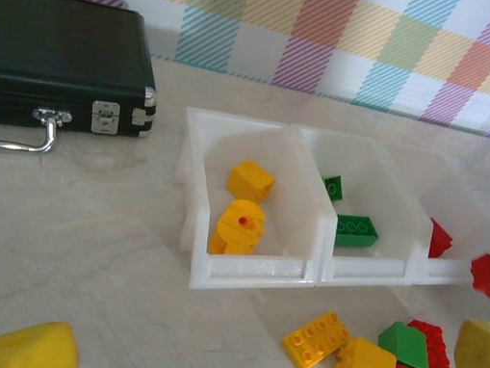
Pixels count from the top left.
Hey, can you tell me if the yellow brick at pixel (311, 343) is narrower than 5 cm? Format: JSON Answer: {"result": true}
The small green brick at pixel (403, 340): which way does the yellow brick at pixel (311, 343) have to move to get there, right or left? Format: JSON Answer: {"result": "right"}
